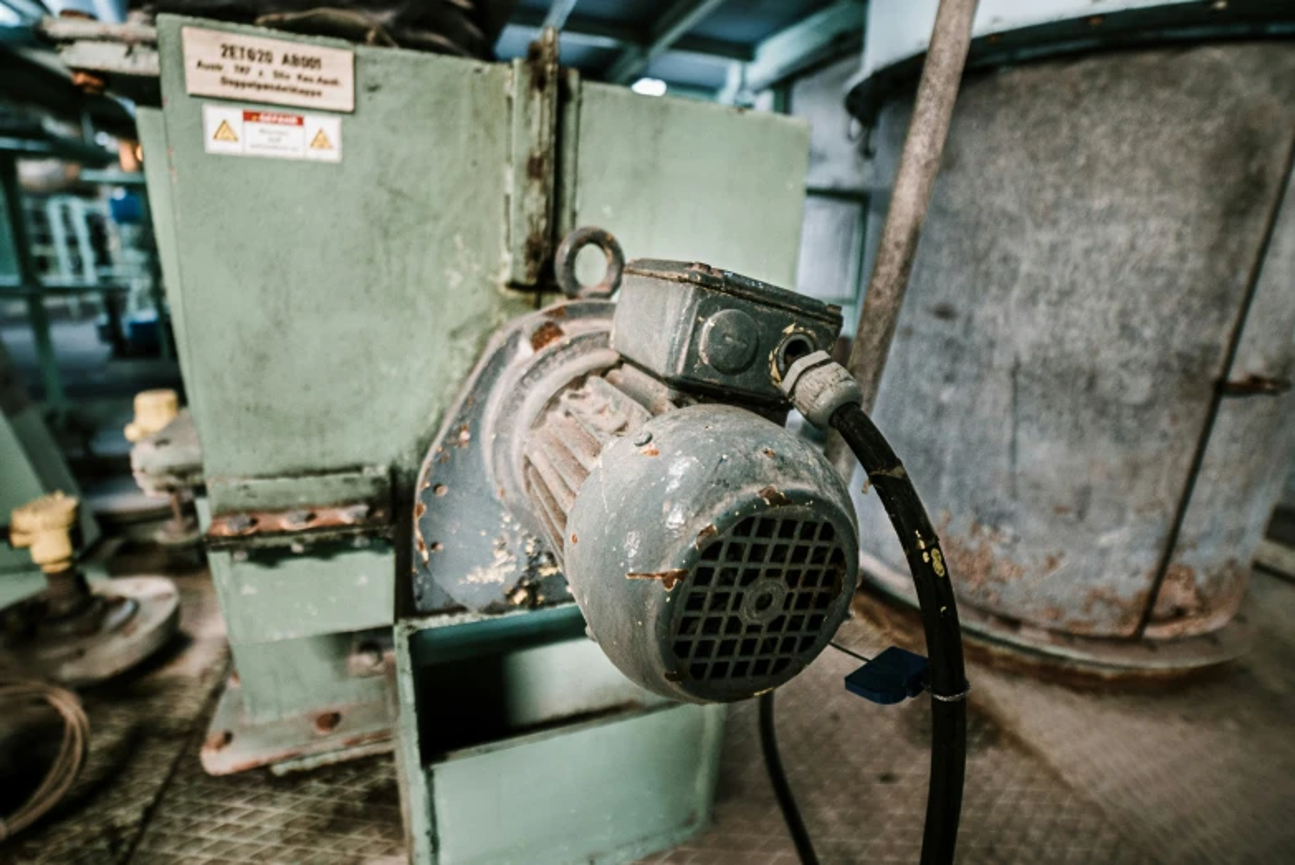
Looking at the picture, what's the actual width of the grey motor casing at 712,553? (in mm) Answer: about 151 mm
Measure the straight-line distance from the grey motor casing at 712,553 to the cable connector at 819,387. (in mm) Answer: about 122 mm
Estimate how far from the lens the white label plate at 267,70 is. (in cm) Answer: about 56.8 cm
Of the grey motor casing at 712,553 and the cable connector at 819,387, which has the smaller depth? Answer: the grey motor casing
